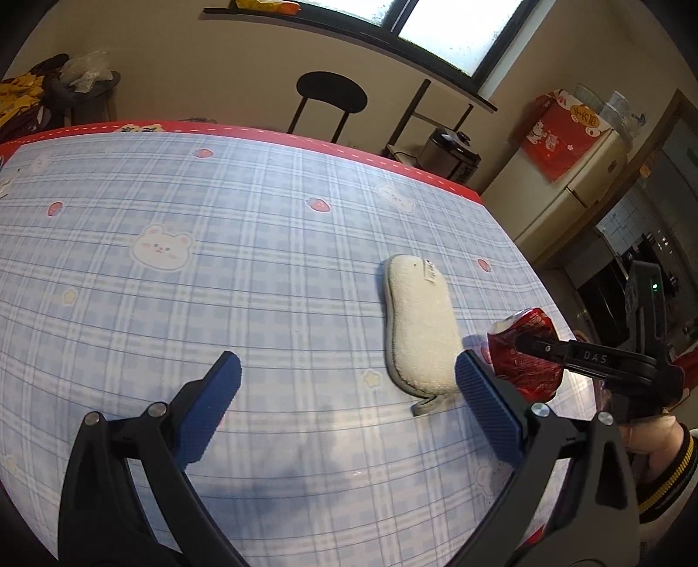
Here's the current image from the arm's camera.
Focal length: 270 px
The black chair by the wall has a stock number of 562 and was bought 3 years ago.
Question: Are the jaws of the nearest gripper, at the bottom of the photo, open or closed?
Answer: Open

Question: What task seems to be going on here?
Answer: Someone is using hand-held grippers to move a shiny red packet at a table.

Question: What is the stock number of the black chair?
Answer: 562

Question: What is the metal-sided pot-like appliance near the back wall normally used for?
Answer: It looks like an electric cooker, which is normally used for cooking food such as rice.

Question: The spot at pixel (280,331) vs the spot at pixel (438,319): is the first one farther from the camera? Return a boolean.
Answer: False

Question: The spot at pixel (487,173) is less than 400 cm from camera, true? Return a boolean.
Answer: True

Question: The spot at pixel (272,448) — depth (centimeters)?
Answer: 16

